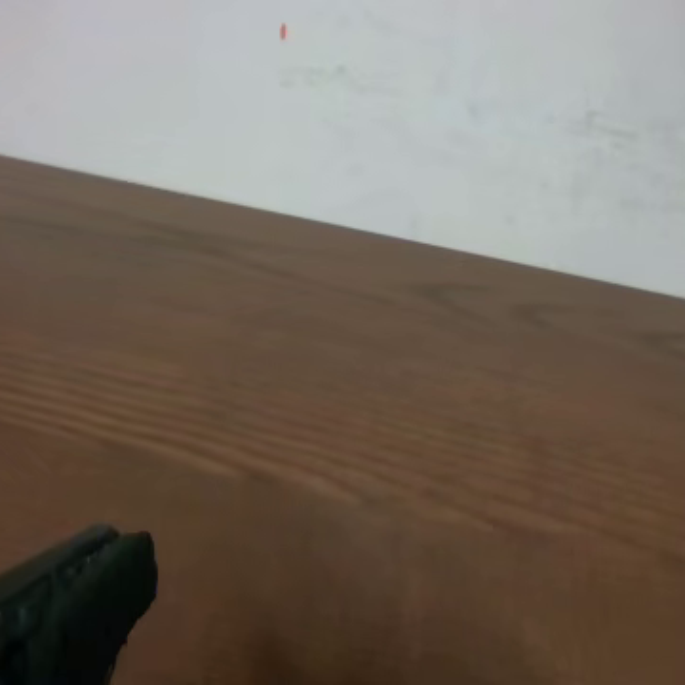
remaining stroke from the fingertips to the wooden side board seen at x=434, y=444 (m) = 0.25
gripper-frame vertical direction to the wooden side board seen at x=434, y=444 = down
